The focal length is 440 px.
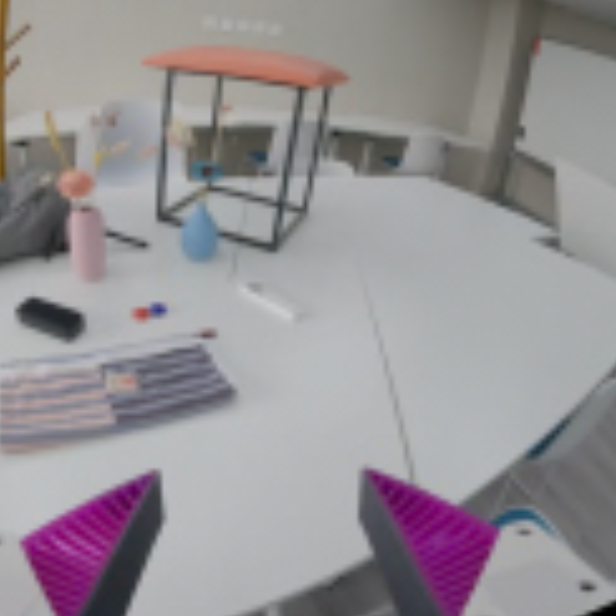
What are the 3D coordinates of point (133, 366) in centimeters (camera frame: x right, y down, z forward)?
(-27.1, 9.1, 65.2)

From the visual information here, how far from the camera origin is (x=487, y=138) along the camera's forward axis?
13.606 ft

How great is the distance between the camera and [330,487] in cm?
54.4

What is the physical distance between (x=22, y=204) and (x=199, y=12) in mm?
2378

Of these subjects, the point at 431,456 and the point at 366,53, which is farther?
the point at 366,53

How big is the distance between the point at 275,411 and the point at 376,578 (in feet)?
3.11

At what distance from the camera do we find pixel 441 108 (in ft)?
12.89

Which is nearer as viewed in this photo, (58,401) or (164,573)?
(164,573)

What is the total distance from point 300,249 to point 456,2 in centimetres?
385.9

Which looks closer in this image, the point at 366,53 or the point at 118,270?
the point at 118,270

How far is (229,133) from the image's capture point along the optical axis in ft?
9.95

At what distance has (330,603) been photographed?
3.653 feet

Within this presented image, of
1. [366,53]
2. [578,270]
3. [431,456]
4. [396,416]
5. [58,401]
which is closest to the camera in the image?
[58,401]

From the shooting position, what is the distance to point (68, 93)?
2.29 m

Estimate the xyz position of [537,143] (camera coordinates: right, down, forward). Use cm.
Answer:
(246.3, -170.9, 396.8)

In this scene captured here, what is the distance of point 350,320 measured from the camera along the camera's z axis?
89.5 cm

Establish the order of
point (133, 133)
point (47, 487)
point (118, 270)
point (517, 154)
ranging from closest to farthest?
point (47, 487) < point (118, 270) < point (133, 133) < point (517, 154)

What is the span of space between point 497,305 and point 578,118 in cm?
382.4

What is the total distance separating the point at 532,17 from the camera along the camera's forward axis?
352.2cm

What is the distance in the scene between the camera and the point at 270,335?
0.80 meters

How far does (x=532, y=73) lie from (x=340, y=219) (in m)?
4.05

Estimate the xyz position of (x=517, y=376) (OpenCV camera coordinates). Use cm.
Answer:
(43.8, 13.8, 83.7)

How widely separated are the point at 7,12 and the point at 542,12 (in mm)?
5107
